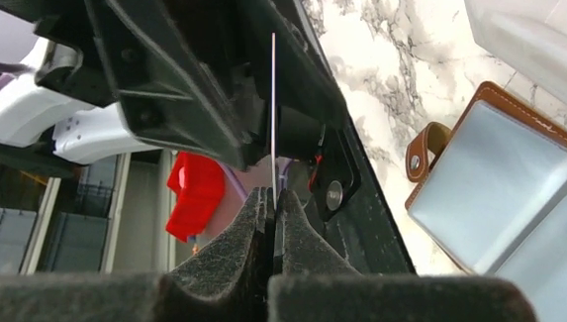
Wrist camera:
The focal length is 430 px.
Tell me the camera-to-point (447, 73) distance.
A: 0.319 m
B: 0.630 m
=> A
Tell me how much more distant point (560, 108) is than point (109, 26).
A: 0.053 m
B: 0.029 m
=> A
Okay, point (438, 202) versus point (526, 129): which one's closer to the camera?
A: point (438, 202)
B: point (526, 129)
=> B
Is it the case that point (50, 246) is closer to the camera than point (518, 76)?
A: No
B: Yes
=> A
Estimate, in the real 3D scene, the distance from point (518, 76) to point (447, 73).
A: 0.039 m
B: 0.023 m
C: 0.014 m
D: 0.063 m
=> D
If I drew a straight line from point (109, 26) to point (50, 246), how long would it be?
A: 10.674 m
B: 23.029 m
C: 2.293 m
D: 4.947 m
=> C
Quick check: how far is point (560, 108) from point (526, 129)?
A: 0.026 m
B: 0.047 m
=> A
